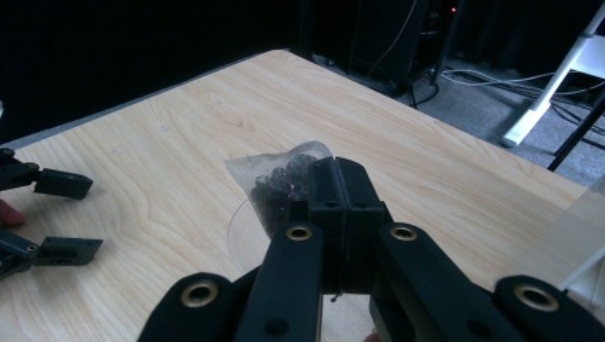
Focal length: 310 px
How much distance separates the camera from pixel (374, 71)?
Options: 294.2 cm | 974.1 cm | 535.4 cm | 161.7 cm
161.7 cm
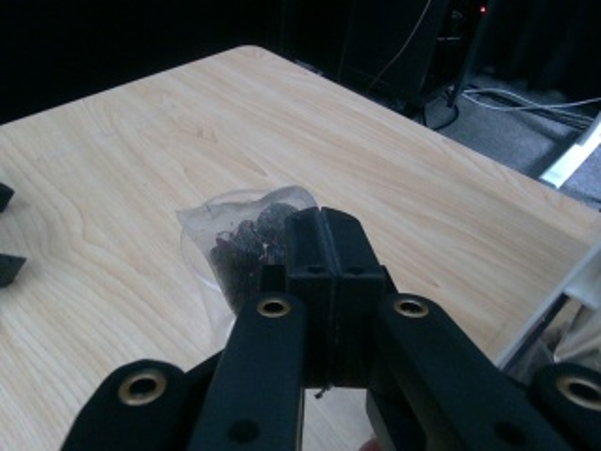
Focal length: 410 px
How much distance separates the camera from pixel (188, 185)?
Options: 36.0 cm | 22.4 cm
36.0 cm
